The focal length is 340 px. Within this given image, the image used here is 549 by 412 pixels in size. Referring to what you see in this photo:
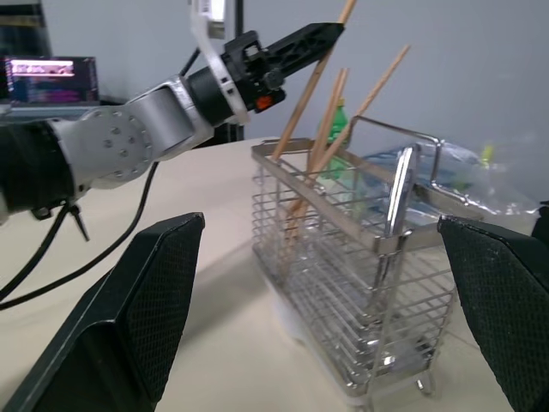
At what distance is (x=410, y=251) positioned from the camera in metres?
0.195

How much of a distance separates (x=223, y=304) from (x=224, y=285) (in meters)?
0.032

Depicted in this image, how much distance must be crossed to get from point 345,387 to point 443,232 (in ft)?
0.624

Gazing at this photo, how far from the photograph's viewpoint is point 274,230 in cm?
34.3

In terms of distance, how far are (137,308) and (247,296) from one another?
313mm

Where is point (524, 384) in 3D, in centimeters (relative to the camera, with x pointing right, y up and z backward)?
(4.9, -3.4, -6.5)

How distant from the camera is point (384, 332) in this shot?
8.72 inches

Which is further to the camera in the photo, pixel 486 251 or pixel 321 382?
pixel 321 382

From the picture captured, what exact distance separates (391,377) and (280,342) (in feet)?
0.326

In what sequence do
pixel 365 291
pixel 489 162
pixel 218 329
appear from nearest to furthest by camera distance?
1. pixel 365 291
2. pixel 218 329
3. pixel 489 162

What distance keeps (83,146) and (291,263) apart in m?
0.199

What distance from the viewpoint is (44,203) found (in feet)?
0.736

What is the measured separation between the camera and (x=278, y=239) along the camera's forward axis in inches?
13.27

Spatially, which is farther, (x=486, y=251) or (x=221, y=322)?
(x=221, y=322)

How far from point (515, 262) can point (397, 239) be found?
12.3 cm

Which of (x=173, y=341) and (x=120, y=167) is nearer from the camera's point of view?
(x=173, y=341)

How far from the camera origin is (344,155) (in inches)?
12.74

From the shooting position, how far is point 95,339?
0.183 ft

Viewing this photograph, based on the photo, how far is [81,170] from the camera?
231 millimetres

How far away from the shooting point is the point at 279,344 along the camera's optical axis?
0.997ft

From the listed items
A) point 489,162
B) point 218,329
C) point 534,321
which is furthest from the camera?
point 489,162

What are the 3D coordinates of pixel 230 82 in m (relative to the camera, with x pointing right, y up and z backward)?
(-0.032, 0.094, -0.259)

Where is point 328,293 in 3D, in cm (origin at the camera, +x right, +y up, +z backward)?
(4.5, -7.1, -27.4)
